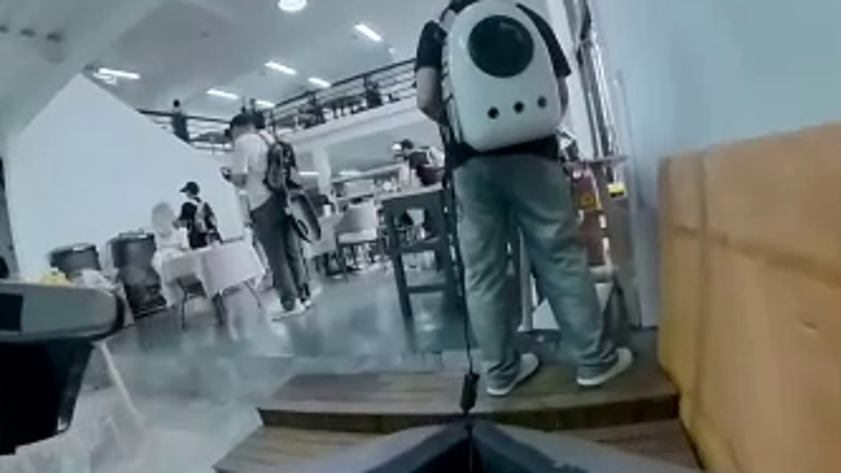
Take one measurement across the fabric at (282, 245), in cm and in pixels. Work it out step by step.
True size ≈ 81.3 cm
Endpoints: (266, 203), (302, 298)
Size in pixels = √((302 − 266)² + (298 − 203)²) = 102 px
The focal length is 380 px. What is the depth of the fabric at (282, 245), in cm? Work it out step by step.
Distance = focal length × true size ÷ size in pixels = 380 × 81.3 ÷ 102 = 302.9 cm
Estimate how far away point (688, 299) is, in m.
1.108
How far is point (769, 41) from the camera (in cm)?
58.6
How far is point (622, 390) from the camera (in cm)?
125.1
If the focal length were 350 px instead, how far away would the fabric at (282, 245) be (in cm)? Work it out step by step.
Distance = focal length × true size ÷ size in pixels = 350 × 81.3 ÷ 102 = 279.0 cm
